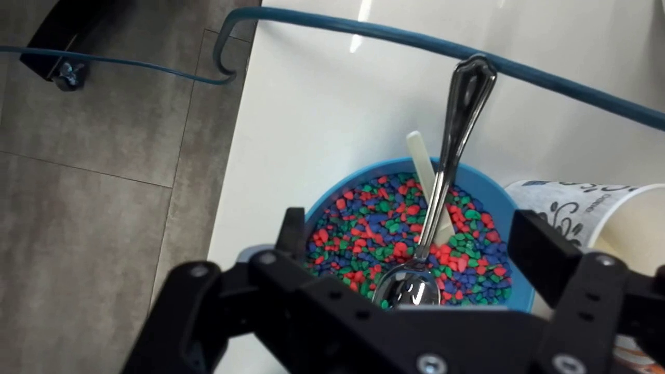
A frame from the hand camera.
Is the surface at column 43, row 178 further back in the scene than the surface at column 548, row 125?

Yes

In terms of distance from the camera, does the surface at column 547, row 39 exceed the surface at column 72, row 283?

No

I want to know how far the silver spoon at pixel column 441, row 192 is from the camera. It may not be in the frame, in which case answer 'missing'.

Looks like 24.3 cm.

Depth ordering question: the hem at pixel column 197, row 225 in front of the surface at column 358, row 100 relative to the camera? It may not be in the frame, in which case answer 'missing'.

missing

